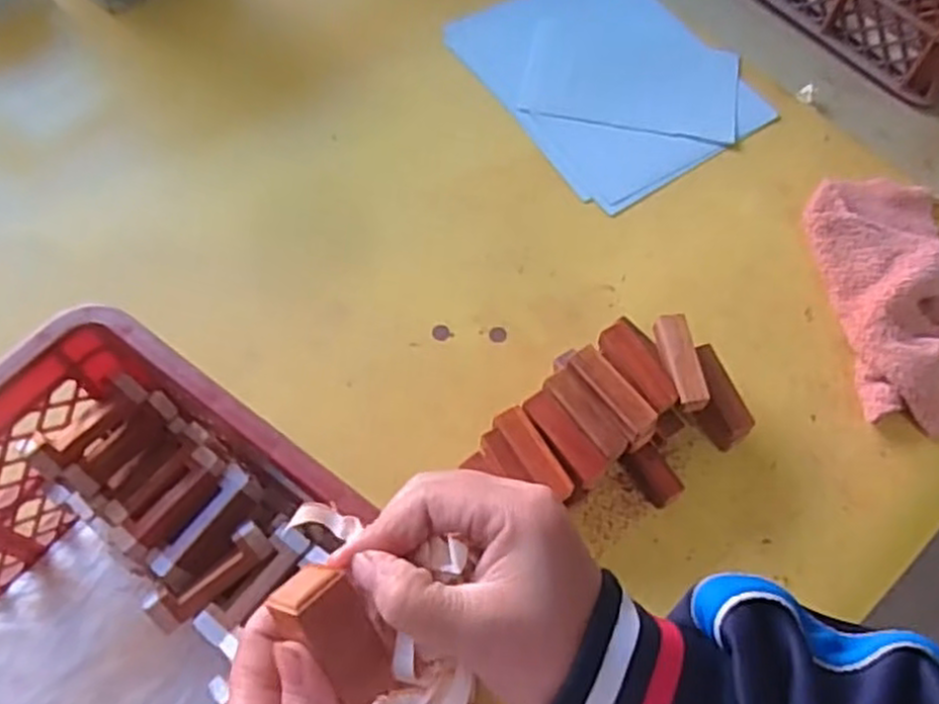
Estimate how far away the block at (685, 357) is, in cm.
60.8
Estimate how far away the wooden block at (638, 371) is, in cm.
60.2
